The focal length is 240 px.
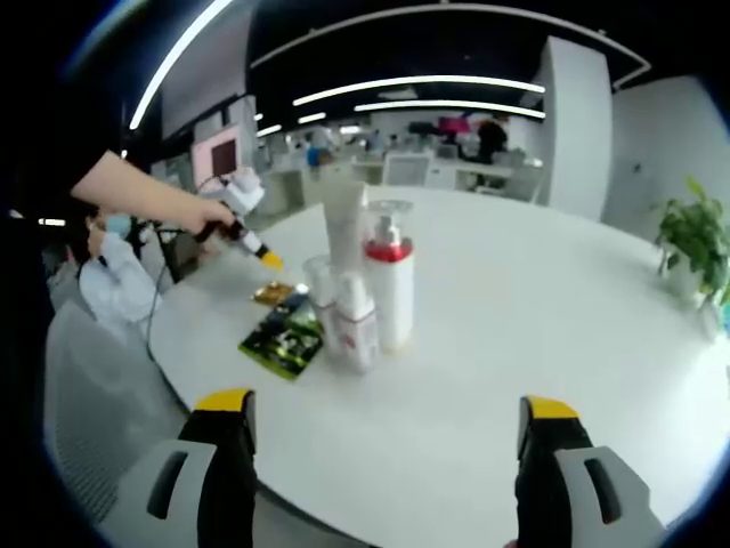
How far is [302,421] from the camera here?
20.1 cm

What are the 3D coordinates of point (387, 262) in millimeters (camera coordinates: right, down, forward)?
(7, -21, 214)

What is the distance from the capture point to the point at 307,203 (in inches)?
114.81

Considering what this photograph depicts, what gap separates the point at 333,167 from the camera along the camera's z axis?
2.558 metres

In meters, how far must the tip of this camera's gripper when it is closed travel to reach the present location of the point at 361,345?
0.099

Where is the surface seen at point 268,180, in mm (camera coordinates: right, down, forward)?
(-1652, -1559, 3105)

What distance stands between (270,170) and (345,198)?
3.566 m

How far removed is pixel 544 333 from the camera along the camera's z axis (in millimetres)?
273

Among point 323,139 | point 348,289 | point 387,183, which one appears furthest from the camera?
point 323,139

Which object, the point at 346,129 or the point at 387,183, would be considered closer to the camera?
the point at 387,183

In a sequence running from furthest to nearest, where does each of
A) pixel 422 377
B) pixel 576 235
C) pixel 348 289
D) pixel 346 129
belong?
pixel 346 129 > pixel 576 235 > pixel 422 377 > pixel 348 289

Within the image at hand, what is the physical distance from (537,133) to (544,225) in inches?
172.04

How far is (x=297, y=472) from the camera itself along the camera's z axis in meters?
0.156

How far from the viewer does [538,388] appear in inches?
8.14

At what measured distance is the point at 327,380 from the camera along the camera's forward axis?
245 mm

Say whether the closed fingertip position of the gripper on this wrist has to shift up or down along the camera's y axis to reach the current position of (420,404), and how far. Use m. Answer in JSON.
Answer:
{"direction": "down", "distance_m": 0.062}

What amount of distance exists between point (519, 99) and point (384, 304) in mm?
5007

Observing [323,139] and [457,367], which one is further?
[323,139]

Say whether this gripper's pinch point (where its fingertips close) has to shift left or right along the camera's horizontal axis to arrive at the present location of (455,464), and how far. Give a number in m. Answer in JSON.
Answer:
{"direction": "right", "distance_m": 0.054}

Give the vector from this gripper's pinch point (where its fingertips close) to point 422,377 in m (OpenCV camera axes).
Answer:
(0.035, 0.043, 0.116)

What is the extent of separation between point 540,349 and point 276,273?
472 mm

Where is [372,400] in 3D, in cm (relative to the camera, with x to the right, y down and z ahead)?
(-0.7, 11.5, 22.3)

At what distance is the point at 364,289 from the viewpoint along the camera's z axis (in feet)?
0.677

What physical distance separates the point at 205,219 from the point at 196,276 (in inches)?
9.83

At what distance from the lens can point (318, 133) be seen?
350.8 cm

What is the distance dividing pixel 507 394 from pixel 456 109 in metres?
4.786

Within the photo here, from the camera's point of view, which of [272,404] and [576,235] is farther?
[576,235]
